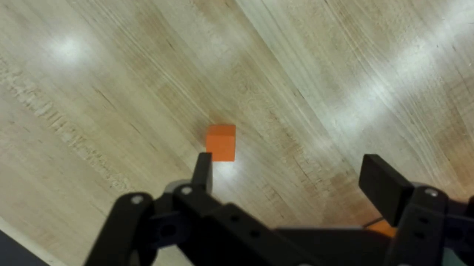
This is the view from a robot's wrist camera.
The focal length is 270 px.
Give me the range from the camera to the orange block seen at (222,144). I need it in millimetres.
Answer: About 237 millimetres.
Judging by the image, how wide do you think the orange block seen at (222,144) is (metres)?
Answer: About 0.026 metres.
